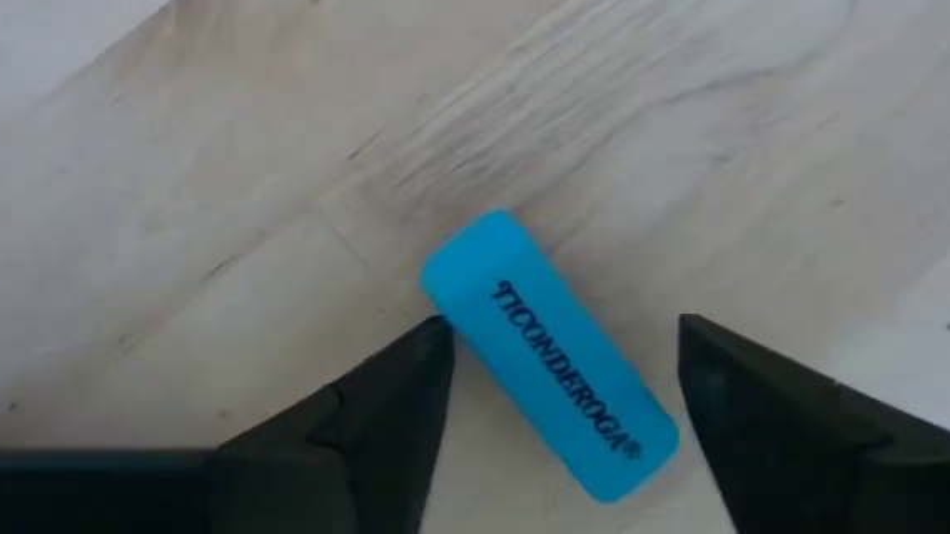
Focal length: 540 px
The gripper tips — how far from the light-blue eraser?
Approximately 2.3 cm.

